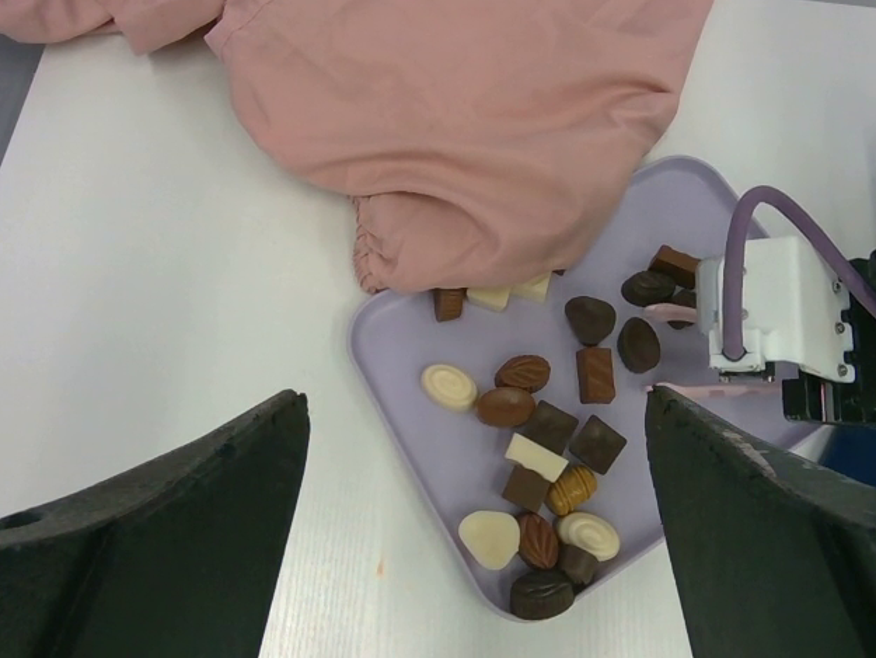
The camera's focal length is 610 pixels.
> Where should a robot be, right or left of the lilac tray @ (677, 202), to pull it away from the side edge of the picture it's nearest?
left
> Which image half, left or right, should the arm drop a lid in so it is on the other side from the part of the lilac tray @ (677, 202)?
left
